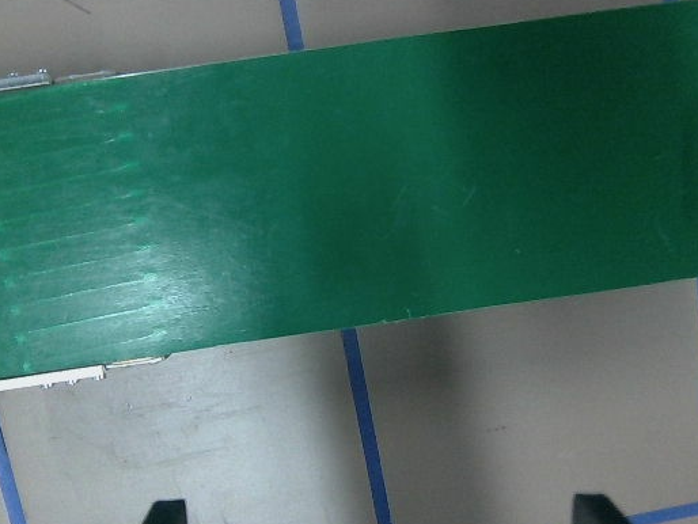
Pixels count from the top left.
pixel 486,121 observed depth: 0.352 m.
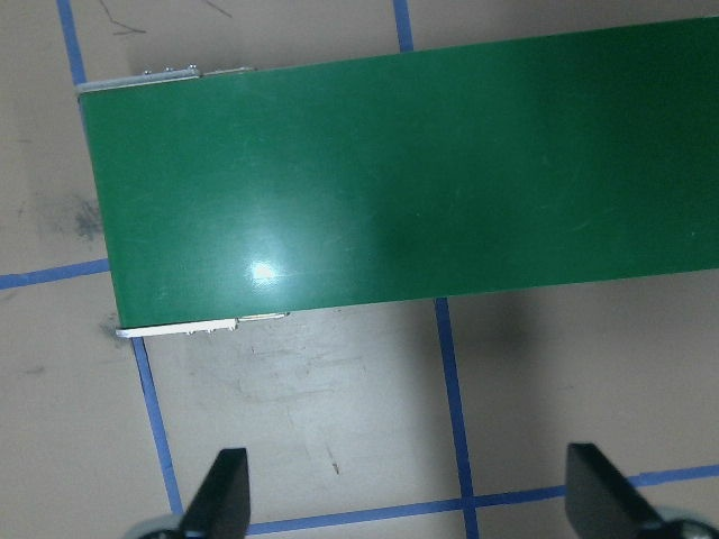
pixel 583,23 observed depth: 0.371 m.
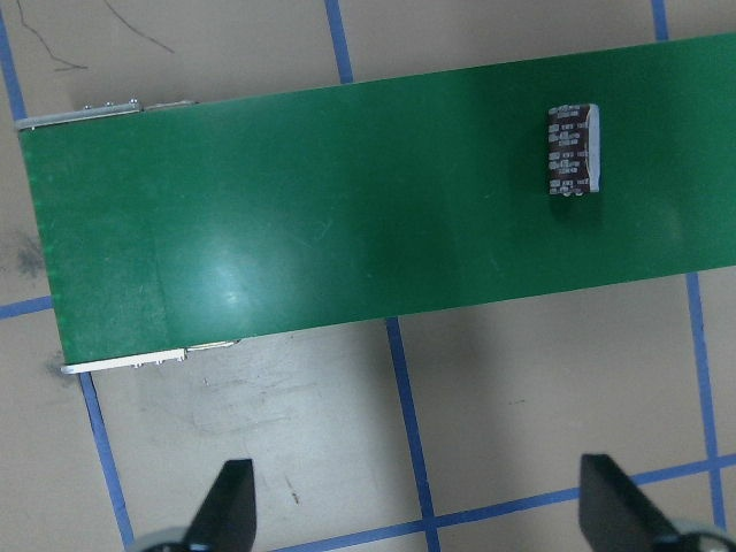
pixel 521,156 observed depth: 0.349 m.
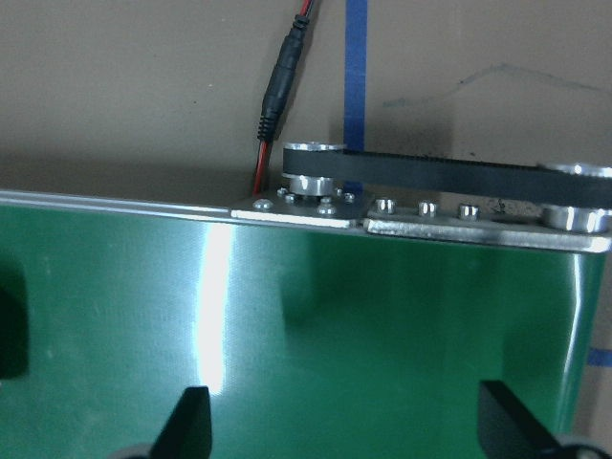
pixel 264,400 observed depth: 0.179 m.
